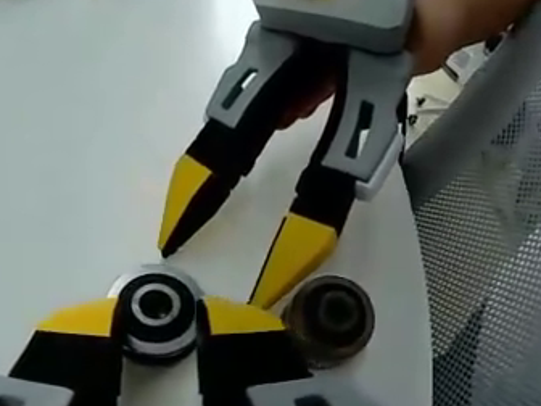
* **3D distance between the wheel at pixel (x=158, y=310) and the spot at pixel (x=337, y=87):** 12 cm
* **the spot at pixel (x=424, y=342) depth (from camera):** 16 cm
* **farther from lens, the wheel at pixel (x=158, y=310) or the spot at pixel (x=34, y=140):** the spot at pixel (x=34, y=140)
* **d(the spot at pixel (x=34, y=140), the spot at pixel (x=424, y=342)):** 28 cm
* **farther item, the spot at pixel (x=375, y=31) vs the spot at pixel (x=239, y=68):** the spot at pixel (x=239, y=68)
